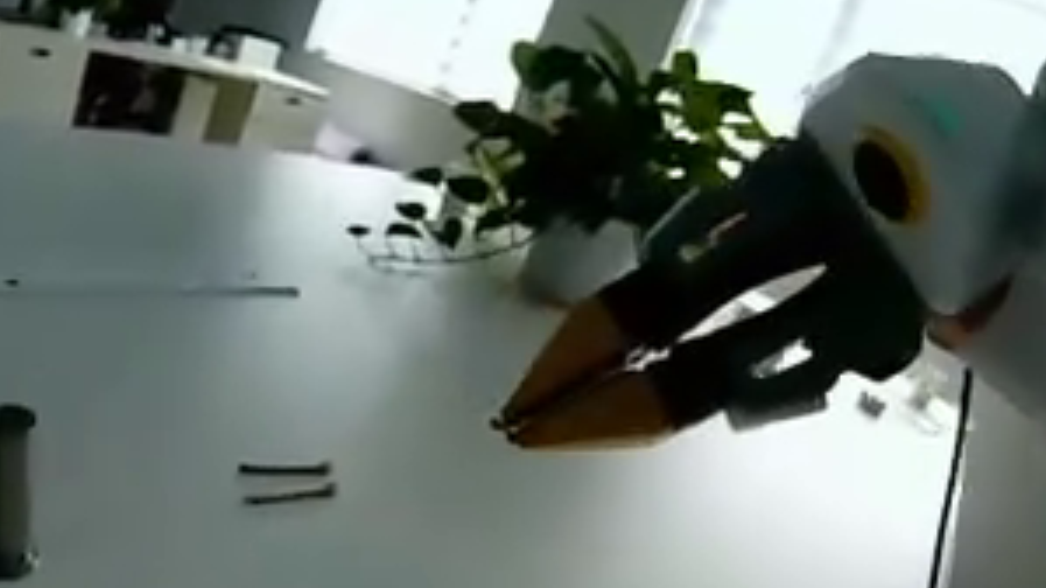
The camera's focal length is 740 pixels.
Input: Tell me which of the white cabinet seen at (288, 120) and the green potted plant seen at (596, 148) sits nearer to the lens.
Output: green potted plant
